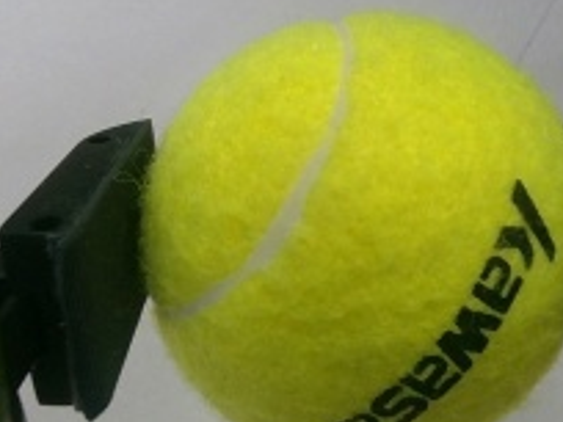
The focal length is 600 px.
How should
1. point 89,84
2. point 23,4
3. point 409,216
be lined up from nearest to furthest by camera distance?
point 409,216
point 89,84
point 23,4

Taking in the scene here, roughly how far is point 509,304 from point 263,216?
0.033m

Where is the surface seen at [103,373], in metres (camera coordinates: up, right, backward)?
(-0.023, -0.025, -0.084)

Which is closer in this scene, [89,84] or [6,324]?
[6,324]

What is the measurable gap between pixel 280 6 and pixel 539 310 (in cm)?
21.8

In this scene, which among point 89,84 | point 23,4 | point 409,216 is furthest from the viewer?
point 23,4

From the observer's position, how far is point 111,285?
0.087 metres

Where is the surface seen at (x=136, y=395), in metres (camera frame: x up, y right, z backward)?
(-0.054, -0.042, -0.175)

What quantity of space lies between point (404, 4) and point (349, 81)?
217 millimetres

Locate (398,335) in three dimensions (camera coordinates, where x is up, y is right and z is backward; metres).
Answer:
(-0.015, 0.014, -0.072)

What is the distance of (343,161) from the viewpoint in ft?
0.231

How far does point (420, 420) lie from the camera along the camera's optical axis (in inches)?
3.06

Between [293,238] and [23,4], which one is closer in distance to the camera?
[293,238]

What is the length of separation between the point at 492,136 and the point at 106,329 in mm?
58

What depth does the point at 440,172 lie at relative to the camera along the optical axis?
70 millimetres

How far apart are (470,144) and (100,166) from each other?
5.4cm

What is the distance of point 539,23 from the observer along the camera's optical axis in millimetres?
271

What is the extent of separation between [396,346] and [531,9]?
0.838 ft

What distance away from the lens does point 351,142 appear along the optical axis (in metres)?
0.071

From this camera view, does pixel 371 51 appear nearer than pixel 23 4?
Yes

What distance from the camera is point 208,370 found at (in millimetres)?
83

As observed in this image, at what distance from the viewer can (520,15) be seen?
0.274 m

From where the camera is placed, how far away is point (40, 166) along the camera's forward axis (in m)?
0.213
